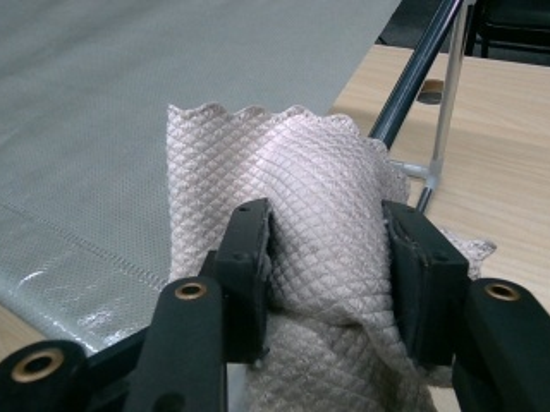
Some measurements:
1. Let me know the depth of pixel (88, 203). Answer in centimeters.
about 19.9 centimeters
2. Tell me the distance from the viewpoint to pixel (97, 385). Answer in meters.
about 0.063 meters
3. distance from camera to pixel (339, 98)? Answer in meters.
about 0.454 meters
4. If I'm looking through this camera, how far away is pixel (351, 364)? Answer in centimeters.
about 8.1 centimeters
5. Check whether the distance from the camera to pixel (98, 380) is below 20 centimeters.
yes
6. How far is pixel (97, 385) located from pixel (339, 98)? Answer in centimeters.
about 43.7 centimeters
